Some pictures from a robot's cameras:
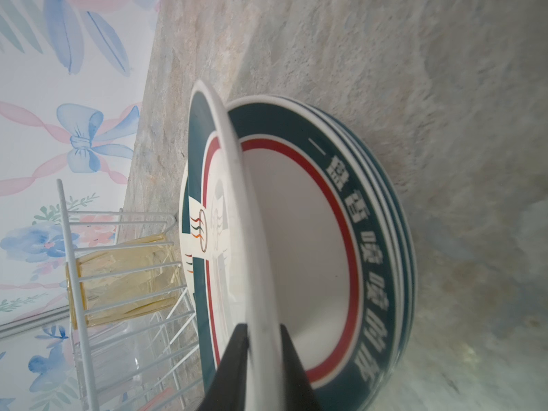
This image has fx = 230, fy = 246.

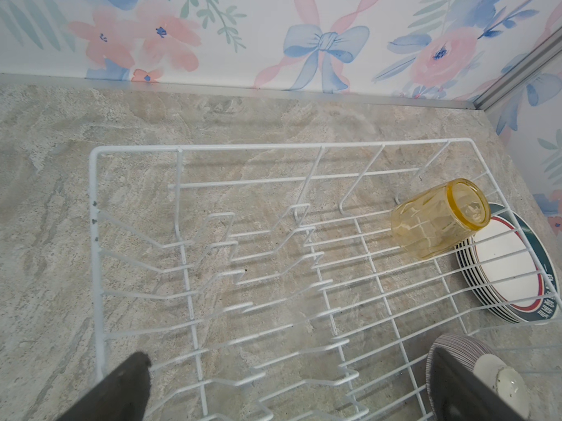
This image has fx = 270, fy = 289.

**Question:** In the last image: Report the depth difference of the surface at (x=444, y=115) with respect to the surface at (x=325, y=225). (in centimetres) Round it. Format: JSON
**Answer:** {"answer_cm": 21}

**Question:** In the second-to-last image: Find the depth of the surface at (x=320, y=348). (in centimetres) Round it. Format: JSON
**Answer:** {"answer_cm": 12}

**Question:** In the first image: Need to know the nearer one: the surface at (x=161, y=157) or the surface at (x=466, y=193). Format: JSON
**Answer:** {"answer": "surface at (x=466, y=193)"}

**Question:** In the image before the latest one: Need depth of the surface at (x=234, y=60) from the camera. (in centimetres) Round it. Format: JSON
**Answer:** {"answer_cm": 19}

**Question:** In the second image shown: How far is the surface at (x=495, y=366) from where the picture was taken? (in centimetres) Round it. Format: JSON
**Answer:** {"answer_cm": 29}

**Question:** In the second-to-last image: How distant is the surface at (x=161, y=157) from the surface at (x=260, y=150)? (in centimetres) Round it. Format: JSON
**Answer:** {"answer_cm": 24}

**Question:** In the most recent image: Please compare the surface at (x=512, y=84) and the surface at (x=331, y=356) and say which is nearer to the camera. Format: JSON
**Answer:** {"answer": "surface at (x=331, y=356)"}

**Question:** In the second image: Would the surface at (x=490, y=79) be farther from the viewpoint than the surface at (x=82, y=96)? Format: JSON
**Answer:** {"answer": true}

